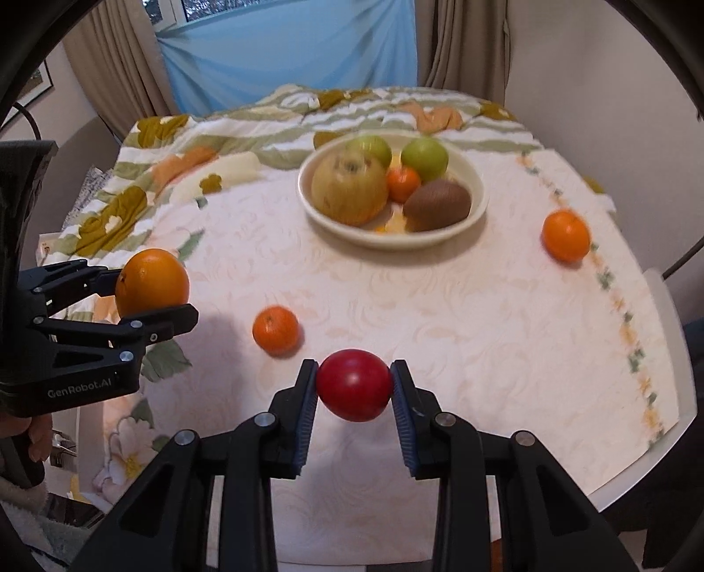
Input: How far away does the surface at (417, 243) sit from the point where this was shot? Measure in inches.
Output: About 8.2 in
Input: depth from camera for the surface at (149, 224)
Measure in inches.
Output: About 24.4 in
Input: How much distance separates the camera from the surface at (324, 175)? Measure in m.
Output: About 0.217 m
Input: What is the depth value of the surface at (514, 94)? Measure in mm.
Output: About 829 mm
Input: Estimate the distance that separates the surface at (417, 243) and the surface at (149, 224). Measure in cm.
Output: About 80.0 cm
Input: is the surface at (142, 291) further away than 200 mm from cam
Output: No
